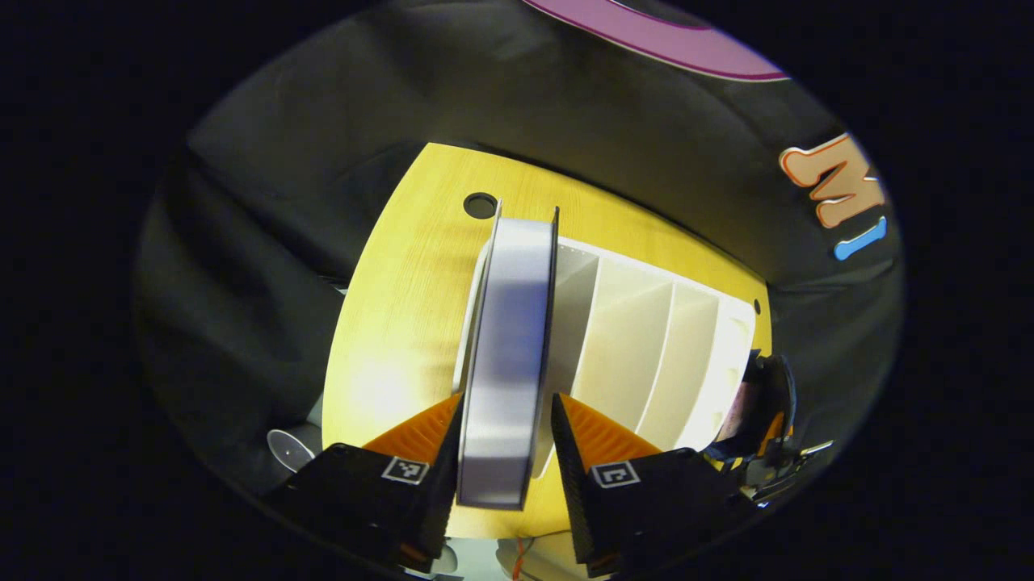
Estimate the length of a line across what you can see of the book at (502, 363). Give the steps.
Physical span ≈ 3.6 cm
Endpoints: (470, 360), (543, 368)
Span in pixels = √((543 - 470)² + (368 - 360)²) = 73 px
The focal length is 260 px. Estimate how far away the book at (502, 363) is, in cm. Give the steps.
Depth = focal length · physical span / span in pixels = 260 · 3.6 / 73 = 12.8 cm
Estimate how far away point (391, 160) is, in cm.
34.6
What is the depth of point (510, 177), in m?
0.397
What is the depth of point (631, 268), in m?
0.192
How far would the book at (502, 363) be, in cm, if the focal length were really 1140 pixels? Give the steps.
Depth = focal length · physical span / span in pixels = 1140 · 3.6 / 73 = 56.2 cm
